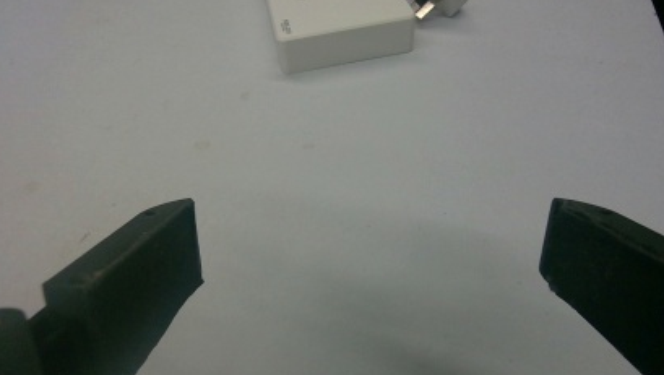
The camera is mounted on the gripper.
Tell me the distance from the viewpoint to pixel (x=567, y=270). The estimated depth of pixel (x=567, y=270) from the camera is 3.2 inches.
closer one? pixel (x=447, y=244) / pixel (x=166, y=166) Weighing pixel (x=447, y=244) against pixel (x=166, y=166) for camera distance, the nearer is pixel (x=447, y=244).
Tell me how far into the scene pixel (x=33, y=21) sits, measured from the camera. The camera is separated from pixel (x=33, y=21) by 11.1 inches.
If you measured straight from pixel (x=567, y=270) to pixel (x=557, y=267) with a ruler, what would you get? Going straight from pixel (x=567, y=270) to pixel (x=557, y=267) covers 0.1 inches.
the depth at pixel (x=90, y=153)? The camera sees pixel (x=90, y=153) at a depth of 7.7 inches.
